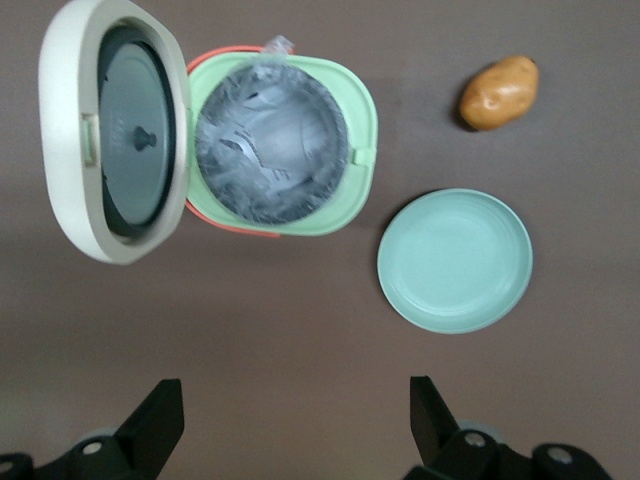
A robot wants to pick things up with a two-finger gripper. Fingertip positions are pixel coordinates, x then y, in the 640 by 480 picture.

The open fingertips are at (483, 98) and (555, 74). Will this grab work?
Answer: No

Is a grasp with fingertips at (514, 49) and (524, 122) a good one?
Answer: Yes

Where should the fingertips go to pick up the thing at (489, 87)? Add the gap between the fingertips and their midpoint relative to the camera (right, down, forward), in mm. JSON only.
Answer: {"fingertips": [[477, 64], [514, 128]], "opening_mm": 87, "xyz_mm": [204, -170, 453]}

